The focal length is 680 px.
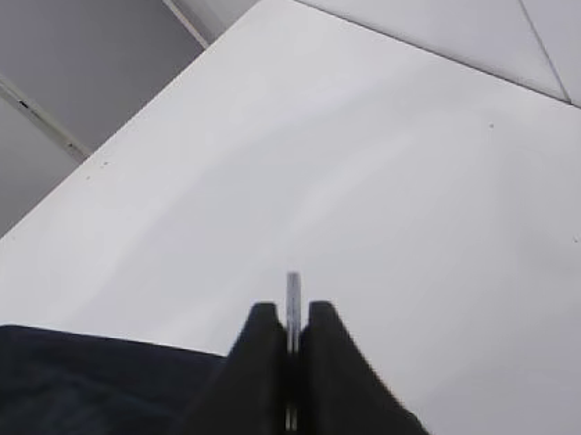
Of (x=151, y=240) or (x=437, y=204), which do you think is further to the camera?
(x=151, y=240)

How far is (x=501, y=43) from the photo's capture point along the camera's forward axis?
15.77 inches

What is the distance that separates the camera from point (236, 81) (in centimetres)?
68.0

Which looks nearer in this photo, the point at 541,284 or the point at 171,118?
the point at 541,284

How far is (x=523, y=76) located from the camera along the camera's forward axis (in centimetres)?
41.1

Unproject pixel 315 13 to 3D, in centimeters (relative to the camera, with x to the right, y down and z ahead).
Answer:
(2.5, -20.1, 66.6)

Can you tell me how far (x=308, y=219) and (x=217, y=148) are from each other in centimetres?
17.7

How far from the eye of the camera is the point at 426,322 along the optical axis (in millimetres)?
355

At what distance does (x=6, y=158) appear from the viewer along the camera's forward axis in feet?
4.343

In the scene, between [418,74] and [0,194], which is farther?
[0,194]

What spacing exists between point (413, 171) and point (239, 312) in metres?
0.147

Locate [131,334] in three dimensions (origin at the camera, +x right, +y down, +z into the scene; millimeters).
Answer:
(-118, 87, 507)

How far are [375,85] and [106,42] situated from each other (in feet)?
2.994

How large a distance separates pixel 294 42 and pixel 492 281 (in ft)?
1.252

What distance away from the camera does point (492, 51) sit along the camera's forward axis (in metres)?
0.418

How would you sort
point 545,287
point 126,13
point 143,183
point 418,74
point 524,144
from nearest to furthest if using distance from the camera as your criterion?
1. point 545,287
2. point 524,144
3. point 418,74
4. point 143,183
5. point 126,13

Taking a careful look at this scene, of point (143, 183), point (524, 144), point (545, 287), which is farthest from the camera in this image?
point (143, 183)

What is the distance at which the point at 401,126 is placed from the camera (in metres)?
0.470

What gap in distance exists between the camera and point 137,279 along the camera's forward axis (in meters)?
0.552

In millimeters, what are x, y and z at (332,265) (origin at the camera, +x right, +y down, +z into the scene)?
(26, 30, 424)

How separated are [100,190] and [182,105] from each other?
123mm

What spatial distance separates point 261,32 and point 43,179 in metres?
0.808

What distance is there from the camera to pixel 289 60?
638 mm
